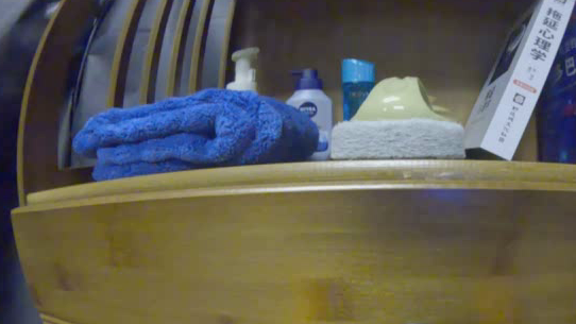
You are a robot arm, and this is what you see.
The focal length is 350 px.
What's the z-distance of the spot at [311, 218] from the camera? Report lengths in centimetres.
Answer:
12.8cm
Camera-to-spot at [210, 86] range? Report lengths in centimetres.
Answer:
50.1cm
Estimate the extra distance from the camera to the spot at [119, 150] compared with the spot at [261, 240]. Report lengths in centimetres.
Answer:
10.7cm
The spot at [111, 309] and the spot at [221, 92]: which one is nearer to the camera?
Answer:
the spot at [111, 309]
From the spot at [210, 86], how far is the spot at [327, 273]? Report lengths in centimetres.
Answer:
43.6cm
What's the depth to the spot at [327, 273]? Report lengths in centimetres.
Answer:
12.6cm
